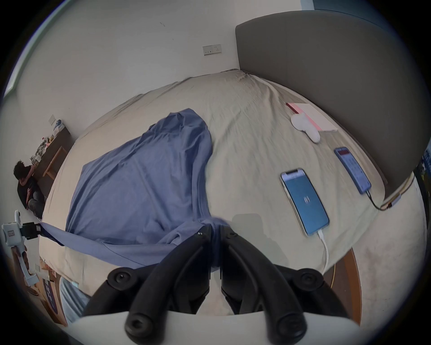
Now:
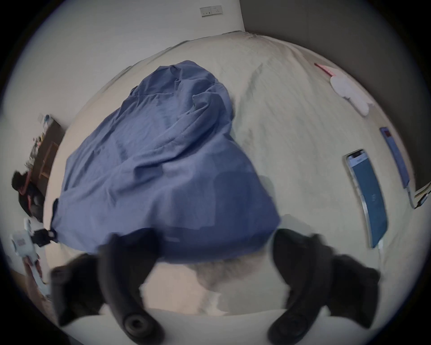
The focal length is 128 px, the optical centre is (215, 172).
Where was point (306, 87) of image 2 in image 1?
[265, 129]
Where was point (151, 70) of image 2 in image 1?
[161, 105]
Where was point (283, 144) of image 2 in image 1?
[237, 168]
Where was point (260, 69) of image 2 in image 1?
[237, 117]
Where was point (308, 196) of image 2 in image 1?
[246, 193]
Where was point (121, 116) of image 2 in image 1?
[141, 143]
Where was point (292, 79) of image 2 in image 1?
[258, 123]
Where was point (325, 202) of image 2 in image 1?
[257, 196]
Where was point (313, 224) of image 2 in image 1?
[249, 207]
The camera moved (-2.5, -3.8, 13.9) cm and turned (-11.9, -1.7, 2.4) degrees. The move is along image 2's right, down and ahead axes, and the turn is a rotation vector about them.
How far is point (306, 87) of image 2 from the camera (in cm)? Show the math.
In image 1: (265, 129)
Lens distortion: too large to triangulate
Depth ~ 17.4 cm
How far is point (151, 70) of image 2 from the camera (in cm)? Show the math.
In image 1: (161, 105)
Lens distortion: too large to triangulate
Depth ~ 37.1 cm
